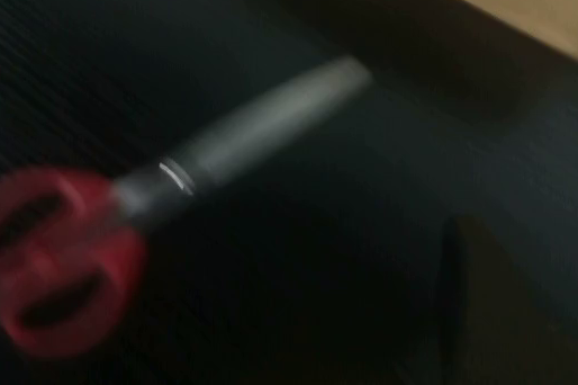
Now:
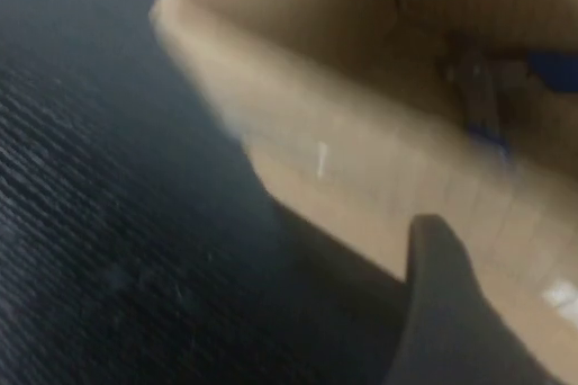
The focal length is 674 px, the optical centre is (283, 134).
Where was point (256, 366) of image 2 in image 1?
[201, 8]
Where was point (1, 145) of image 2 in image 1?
out of view
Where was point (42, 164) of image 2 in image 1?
out of view
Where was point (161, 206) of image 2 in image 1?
out of view
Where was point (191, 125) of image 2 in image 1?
out of view
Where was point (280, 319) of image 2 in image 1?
out of view
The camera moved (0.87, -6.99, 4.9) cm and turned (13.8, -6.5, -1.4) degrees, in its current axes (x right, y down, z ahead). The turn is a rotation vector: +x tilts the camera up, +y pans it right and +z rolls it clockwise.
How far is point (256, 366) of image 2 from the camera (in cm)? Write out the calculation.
Match in image 1: (201, 8)
Lens distortion: small
Without the rotation = (201, 8) rotated by (-13.8, 6.5, 1.4) degrees = (280, 171)
Disparity in y = 171 - 366 = -195 px
Pixels from centre = 171 - 134 = 37 px
Depth = (focal length · move down - pixels from centre · move ahead) / disparity = (674 · (-6.99) - 37 · 4.9) / (-195) = (-4711.26 - 181.3) / (-195) = -4892.56 / (-195) = 25.1 cm
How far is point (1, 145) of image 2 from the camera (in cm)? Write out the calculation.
Match in image 1: out of view, so can't triangulate
Depth ≈ 31.3 cm
